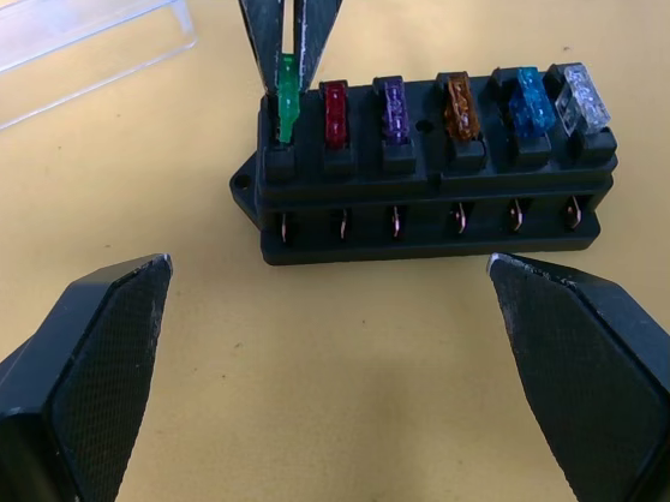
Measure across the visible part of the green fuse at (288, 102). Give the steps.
Physical span: about 2.2 cm
Endpoints: (288, 53), (288, 142)
Apparent span = 142 - 53 = 89 px
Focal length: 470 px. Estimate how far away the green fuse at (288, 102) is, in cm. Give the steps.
Distance = focal length * physical span / apparent span = 470 * 2.2 / 89 = 11.6 cm
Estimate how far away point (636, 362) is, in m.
0.061
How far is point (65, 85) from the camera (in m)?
0.186
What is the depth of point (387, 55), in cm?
17.6
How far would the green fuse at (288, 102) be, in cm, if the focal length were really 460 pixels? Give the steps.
Distance = focal length * physical span / apparent span = 460 * 2.2 / 89 = 11.4 cm
